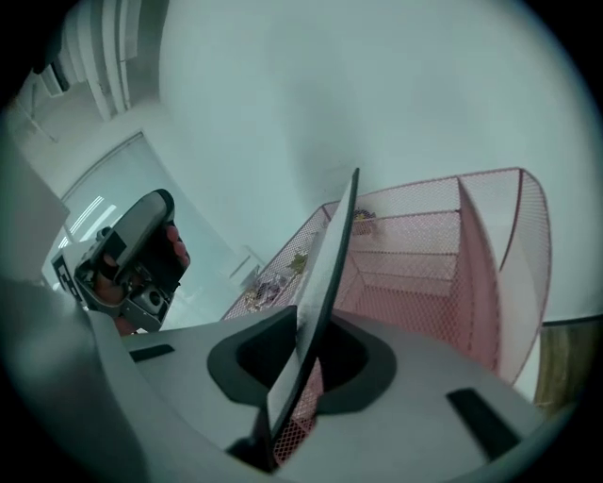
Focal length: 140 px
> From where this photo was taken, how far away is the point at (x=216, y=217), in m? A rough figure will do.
Around 1.08 meters.
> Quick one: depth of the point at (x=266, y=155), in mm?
Close to 537 millimeters.
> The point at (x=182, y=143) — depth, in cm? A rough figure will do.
Estimated at 73 centimeters.
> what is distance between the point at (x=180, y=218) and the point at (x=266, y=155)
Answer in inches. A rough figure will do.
38 inches or so.
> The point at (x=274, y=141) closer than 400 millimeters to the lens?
no
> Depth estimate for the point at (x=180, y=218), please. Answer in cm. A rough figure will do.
Estimated at 96 centimeters.
